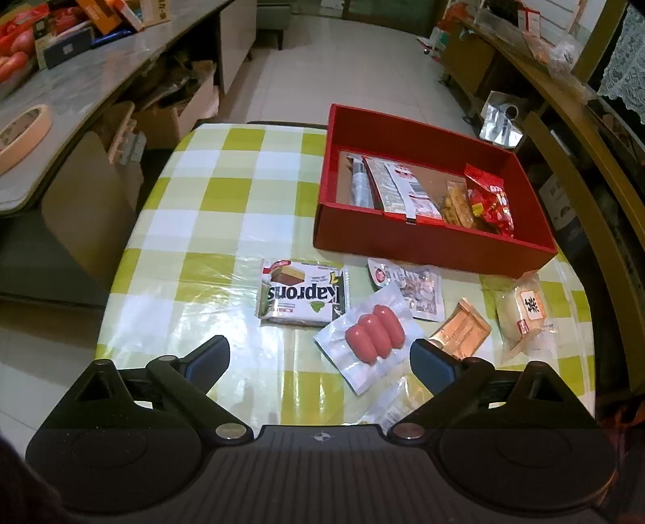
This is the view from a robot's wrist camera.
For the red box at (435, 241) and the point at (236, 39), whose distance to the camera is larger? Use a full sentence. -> For the red box at (435, 241) versus the point at (236, 39), the deeper object is the point at (236, 39).
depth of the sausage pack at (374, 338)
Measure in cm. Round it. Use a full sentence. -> From the viewpoint of this photo, the sausage pack at (374, 338) is 26 cm away.
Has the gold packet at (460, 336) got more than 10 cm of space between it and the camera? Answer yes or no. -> Yes.
